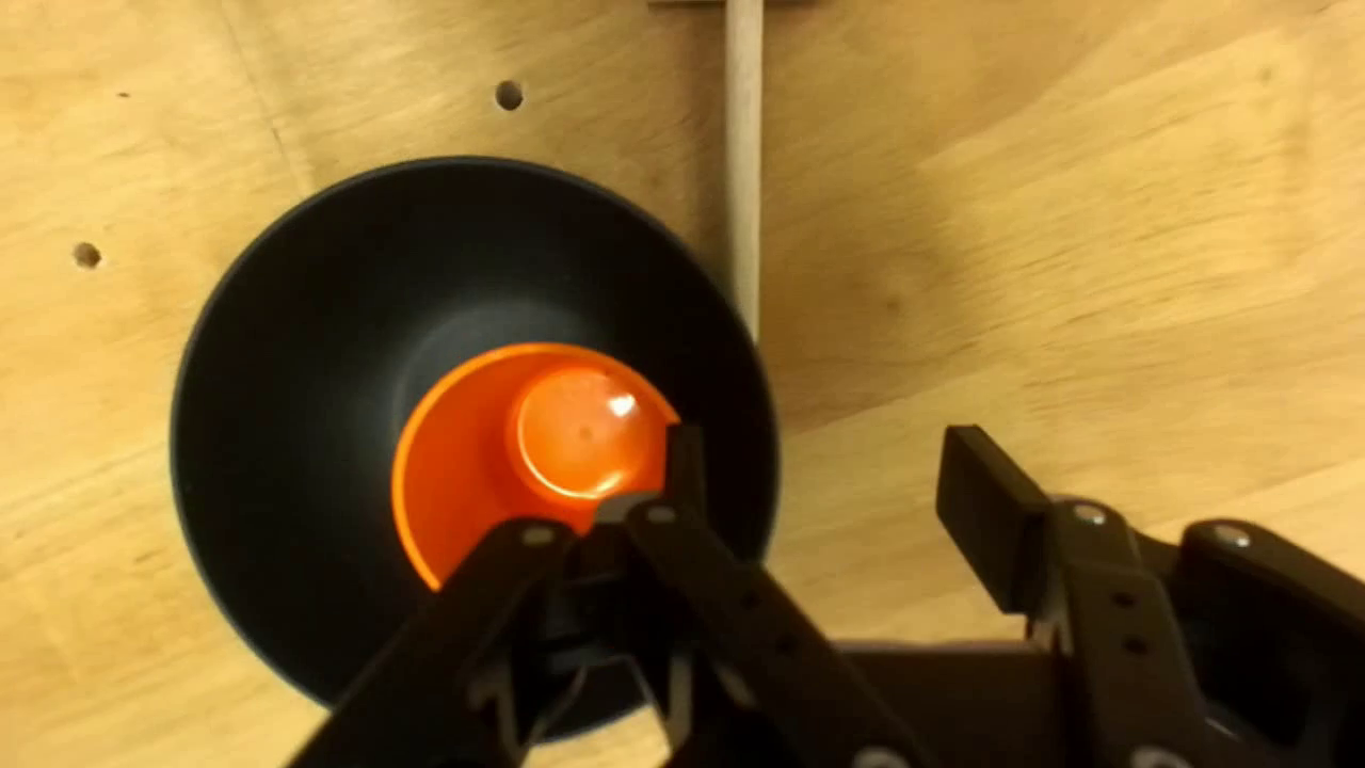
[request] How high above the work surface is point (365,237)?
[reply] about 51 mm
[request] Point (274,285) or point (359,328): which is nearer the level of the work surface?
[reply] point (359,328)
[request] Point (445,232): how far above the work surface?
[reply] about 41 mm
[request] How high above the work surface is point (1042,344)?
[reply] about 0 mm
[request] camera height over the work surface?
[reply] about 277 mm
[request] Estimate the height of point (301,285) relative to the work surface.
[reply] about 55 mm
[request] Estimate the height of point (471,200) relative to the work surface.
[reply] about 51 mm
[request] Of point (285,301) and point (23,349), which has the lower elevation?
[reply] point (23,349)
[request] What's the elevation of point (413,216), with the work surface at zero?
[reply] about 50 mm
